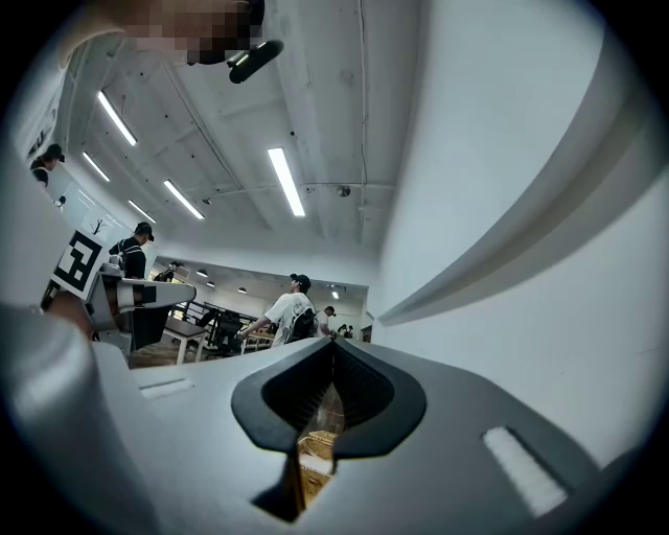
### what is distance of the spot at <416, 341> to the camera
1.21 m

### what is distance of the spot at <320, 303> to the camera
5.41 m

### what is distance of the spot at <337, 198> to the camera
2.59 m

